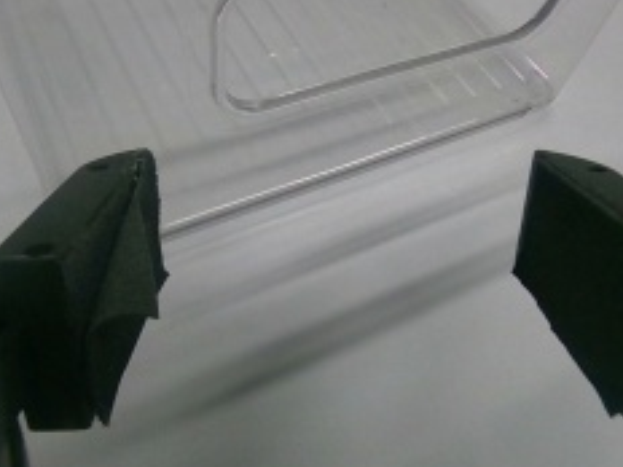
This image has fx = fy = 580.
Out of point (433, 65) and point (192, 269), closest to the camera is point (192, 269).
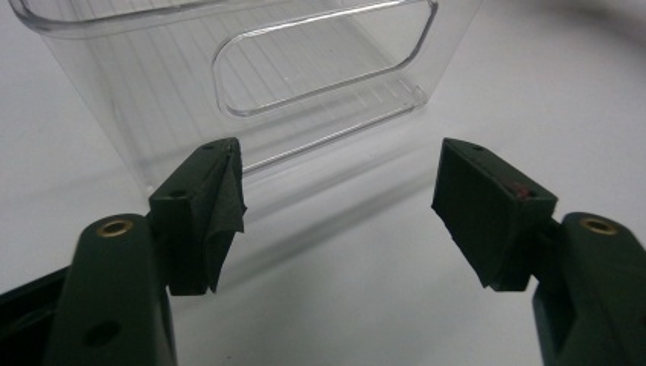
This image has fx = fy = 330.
Out of point (162, 112) and point (360, 275), closest to the camera is point (360, 275).
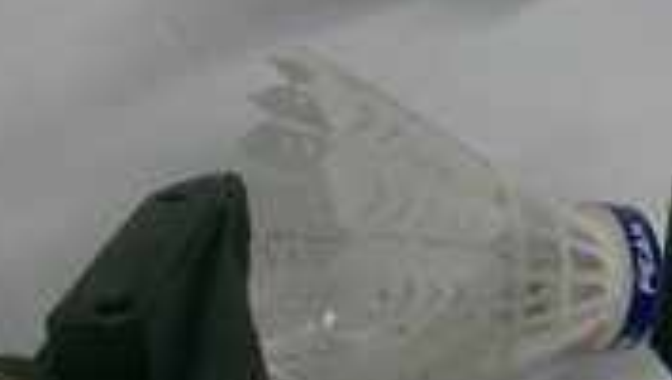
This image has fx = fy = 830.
Out of point (567, 100) and point (556, 298), closest to the camera is point (556, 298).
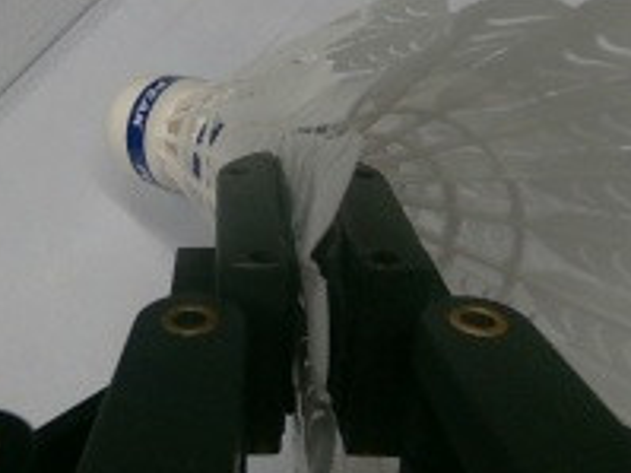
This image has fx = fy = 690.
Out of point (489, 350) and point (84, 322), closest to the camera is point (489, 350).
